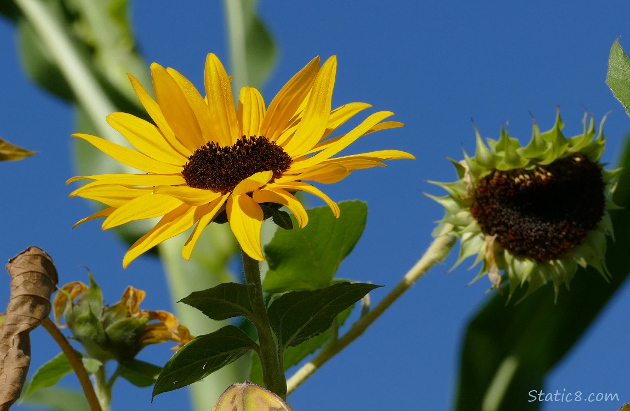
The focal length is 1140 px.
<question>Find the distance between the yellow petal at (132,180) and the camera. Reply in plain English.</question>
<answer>From the viewpoint of this photo, the yellow petal at (132,180) is 34.3cm away.</answer>
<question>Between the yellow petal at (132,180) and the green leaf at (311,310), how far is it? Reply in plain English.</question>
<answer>The segment joining the green leaf at (311,310) and the yellow petal at (132,180) has a length of 7.1cm.</answer>
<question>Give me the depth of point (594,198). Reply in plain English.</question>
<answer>The estimated depth of point (594,198) from the camera is 44.3cm.</answer>
